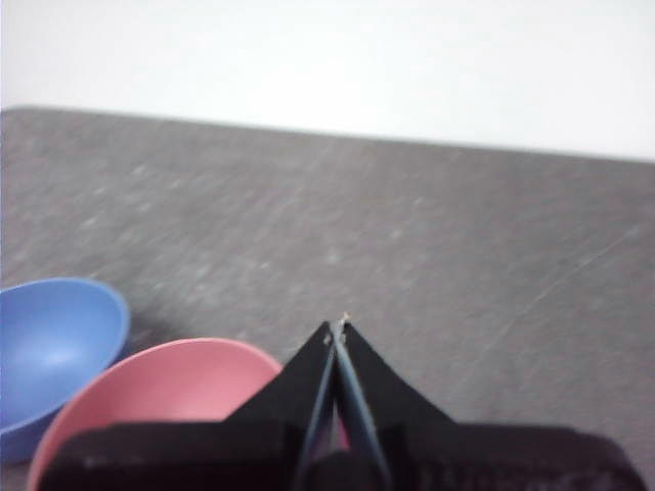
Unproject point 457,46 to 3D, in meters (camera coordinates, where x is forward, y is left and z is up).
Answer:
(0.691, -0.182, 0.295)

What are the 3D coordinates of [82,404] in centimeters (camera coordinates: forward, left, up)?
(29.2, 15.9, -10.1)

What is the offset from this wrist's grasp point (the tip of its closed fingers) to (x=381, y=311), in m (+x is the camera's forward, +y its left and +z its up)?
(0.320, -0.045, -0.041)

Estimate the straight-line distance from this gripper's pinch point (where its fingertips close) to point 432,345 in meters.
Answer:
0.305

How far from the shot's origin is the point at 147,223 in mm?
587

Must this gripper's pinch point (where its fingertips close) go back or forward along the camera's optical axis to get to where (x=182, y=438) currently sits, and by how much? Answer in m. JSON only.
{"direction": "back", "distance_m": 0.078}

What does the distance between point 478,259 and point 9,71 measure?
37.74 inches

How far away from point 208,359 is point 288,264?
7.72 inches

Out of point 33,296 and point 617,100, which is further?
point 617,100

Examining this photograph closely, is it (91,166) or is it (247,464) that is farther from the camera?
(91,166)

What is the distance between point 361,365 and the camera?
10.0 cm

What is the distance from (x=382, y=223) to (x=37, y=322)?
1.231ft

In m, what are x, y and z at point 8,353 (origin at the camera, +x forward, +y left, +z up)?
(0.375, 0.266, -0.089)

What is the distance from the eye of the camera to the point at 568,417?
0.356 meters

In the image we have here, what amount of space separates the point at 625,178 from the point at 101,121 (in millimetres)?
888

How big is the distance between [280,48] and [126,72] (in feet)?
1.010

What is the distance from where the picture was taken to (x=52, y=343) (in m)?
0.394

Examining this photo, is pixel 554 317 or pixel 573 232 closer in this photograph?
pixel 554 317

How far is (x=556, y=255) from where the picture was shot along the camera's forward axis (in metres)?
0.521

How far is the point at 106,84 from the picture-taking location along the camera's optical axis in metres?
0.873

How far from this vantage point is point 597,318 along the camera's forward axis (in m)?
0.440

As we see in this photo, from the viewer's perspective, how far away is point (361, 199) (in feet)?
2.065

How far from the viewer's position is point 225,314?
1.488 feet

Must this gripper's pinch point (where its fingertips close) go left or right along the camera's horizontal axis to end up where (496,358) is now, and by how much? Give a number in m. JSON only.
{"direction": "right", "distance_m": 0.141}

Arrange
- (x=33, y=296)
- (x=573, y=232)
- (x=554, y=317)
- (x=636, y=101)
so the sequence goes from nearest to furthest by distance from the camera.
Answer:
(x=33, y=296) < (x=554, y=317) < (x=573, y=232) < (x=636, y=101)

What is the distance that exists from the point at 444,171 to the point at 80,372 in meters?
0.529

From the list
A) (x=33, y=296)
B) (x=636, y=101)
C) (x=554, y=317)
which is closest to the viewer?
(x=33, y=296)
